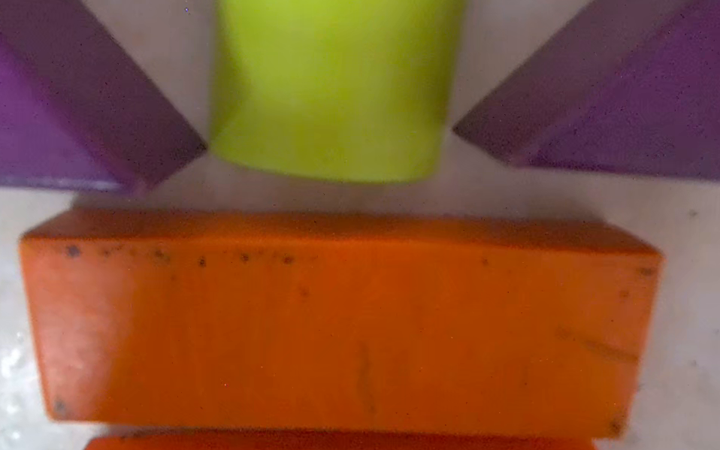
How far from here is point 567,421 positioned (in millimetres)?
79

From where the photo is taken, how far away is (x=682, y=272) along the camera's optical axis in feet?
0.30

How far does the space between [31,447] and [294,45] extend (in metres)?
0.09

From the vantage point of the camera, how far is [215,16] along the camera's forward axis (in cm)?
7.6

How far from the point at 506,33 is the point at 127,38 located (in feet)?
0.19

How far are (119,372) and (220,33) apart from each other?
0.159ft

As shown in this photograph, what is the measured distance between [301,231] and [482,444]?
46mm

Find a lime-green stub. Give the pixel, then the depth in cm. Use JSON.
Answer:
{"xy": [334, 38], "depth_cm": 6.2}

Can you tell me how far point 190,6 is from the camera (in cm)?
7.5

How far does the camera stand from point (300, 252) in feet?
0.23

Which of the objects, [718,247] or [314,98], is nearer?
[314,98]

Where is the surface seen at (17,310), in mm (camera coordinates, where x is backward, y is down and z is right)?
(-86, 14, -62)

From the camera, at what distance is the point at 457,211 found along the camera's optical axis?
86 millimetres

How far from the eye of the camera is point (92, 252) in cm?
6.8

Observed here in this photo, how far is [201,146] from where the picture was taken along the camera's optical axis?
0.07 m

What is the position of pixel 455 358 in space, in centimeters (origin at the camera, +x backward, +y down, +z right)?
(-7.5, 1.8, 1.4)

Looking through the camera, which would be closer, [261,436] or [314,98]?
[314,98]

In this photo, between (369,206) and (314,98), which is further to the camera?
(369,206)
